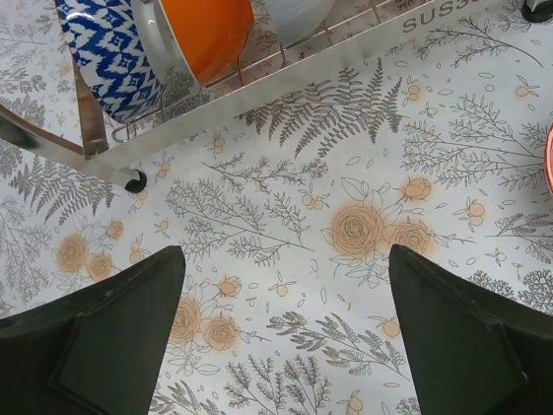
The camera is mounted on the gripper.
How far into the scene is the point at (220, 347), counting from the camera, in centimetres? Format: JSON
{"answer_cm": 32.3}
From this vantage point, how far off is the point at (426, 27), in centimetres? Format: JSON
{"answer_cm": 26.4}
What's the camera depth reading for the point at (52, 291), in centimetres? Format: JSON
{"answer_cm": 39.9}
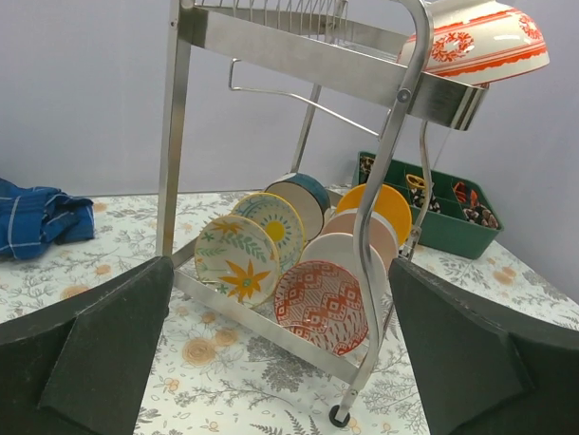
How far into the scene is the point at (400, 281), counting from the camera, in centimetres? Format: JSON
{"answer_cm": 13.9}
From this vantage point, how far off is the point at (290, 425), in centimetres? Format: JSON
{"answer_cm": 40.5}
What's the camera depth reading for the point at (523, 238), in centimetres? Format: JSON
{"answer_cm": 85.2}
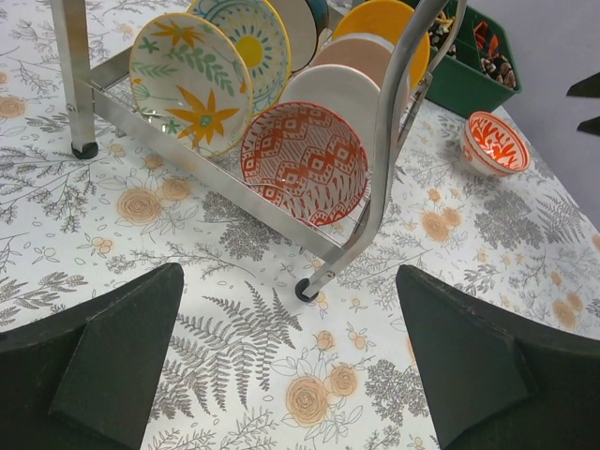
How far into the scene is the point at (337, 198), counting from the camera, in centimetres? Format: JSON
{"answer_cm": 35.9}
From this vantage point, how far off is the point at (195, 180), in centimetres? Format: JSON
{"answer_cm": 39.0}
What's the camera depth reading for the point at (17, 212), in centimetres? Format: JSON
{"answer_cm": 31.0}
